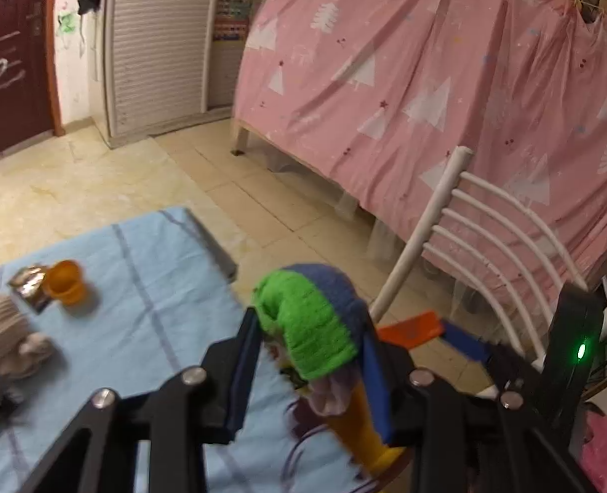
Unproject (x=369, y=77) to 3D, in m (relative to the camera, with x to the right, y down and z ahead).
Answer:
(0.283, -0.728, 1.163)

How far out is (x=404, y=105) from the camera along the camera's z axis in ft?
3.688

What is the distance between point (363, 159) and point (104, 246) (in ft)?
3.884

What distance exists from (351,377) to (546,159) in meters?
1.259

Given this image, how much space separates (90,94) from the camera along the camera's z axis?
5.583ft

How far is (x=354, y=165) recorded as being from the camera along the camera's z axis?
1321mm

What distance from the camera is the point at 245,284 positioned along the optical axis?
3.990 feet

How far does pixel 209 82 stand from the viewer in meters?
2.011

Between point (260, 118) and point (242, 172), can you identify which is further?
point (242, 172)

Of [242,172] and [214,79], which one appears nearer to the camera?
[242,172]

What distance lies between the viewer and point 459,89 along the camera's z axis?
3.116 ft

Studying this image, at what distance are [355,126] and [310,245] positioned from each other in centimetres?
58.5

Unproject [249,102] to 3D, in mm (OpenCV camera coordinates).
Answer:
(-311, -824, 1611)

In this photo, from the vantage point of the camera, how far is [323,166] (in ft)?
4.698

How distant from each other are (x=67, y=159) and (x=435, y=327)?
2.270 m

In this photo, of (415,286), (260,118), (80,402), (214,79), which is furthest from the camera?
(214,79)

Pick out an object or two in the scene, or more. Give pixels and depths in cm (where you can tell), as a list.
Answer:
- foil wrapper (28,284)
- blue-clothed table (153,312): 23.7 cm
- orange cup (65,282): 21.9 cm
- beige cloth (0,337)

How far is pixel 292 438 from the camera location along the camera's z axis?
187 millimetres
